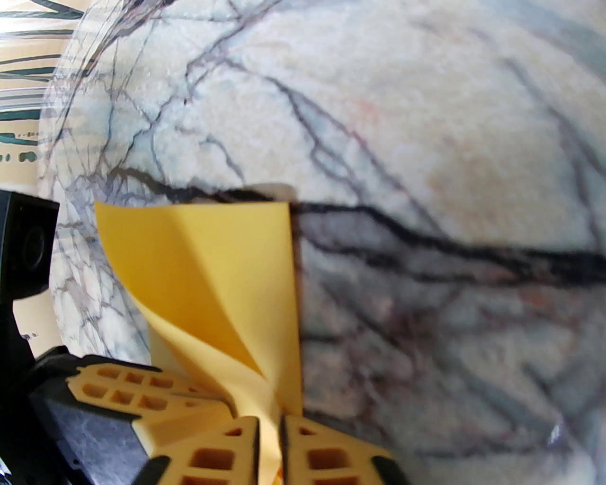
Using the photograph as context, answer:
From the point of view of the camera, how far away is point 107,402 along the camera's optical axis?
8.8 cm

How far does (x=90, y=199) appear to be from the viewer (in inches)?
7.64

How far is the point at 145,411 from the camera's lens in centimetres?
8.9

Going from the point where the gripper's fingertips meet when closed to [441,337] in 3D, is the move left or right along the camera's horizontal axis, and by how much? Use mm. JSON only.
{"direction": "right", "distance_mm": 33}

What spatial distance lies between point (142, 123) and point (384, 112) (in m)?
0.110

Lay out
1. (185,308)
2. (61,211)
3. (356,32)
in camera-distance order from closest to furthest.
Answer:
1. (356,32)
2. (185,308)
3. (61,211)

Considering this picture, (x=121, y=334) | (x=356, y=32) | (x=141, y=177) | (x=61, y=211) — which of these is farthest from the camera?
(x=61, y=211)

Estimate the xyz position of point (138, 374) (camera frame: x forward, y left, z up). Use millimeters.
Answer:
(118, 58, -55)

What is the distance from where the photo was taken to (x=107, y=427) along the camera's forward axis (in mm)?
78

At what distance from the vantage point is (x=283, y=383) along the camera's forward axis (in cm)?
8.9

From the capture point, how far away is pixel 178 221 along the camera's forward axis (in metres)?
0.106

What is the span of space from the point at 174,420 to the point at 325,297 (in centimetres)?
6.5

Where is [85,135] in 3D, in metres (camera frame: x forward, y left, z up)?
(0.192, 0.139, 0.081)

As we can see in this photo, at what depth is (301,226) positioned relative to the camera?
78 mm

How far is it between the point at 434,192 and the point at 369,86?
0.087 ft

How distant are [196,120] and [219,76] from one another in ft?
0.059

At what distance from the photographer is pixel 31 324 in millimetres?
481

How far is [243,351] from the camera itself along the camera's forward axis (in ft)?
0.309

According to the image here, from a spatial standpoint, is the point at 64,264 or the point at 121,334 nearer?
the point at 121,334

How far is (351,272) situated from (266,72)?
57mm

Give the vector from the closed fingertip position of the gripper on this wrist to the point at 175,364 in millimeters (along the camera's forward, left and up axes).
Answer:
(43, 47, -6)

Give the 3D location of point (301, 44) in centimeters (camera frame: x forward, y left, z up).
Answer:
(6.8, -0.7, 5.1)

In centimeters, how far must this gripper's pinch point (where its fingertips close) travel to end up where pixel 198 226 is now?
6.2

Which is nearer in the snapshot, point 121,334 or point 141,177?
point 141,177

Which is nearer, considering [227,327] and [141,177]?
[227,327]

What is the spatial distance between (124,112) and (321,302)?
13.7 centimetres

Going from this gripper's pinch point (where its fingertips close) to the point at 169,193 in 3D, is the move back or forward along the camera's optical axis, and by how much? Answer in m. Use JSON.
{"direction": "forward", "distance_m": 0.028}
